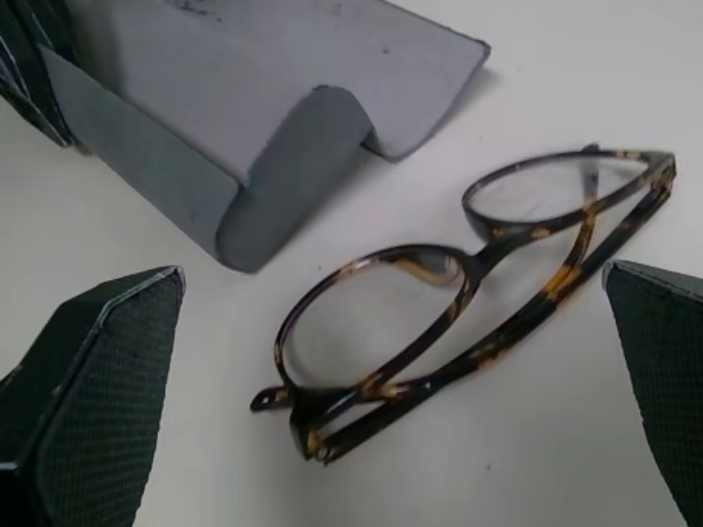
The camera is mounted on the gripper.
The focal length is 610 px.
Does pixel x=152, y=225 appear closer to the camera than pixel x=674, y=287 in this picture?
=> No.
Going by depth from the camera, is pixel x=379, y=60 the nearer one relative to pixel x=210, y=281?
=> No.
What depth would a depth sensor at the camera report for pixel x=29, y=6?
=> 19.1 cm.
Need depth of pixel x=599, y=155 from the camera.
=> 19.1 cm.
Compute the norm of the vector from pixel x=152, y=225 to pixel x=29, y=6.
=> 8.5 cm.
